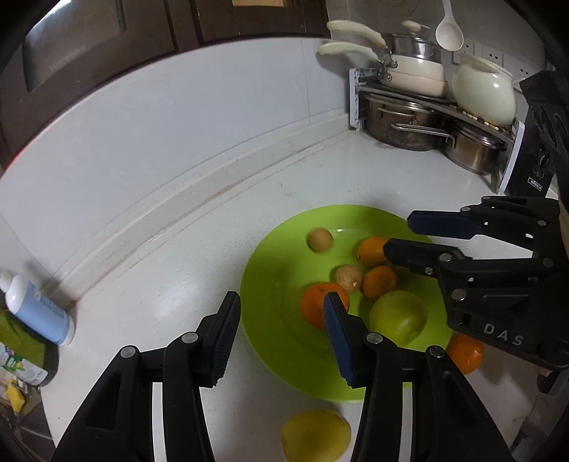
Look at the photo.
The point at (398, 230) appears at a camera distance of 232 mm.
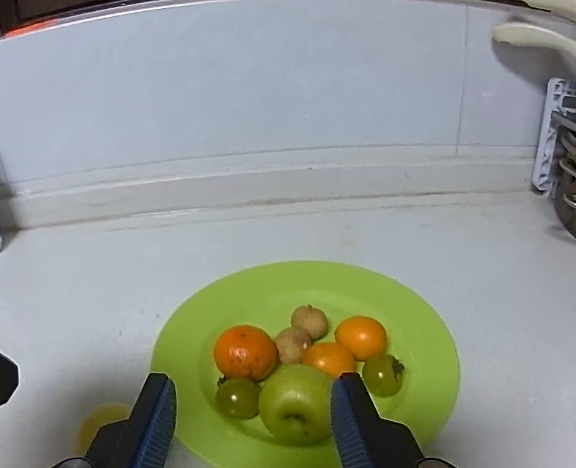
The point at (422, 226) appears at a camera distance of 500 mm.
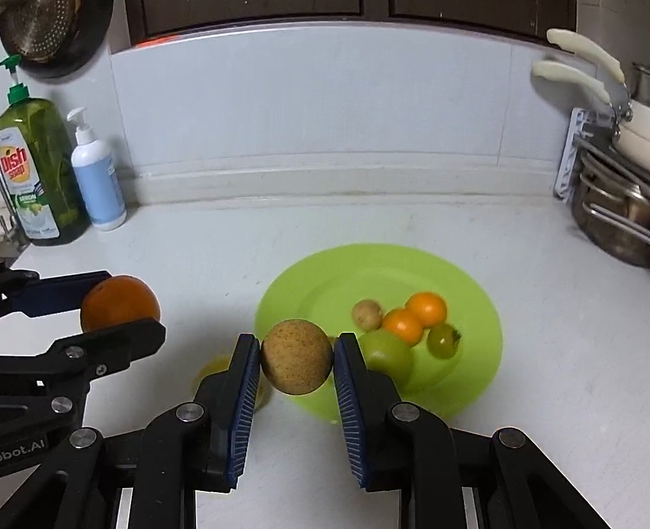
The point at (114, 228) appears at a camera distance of 471 mm.
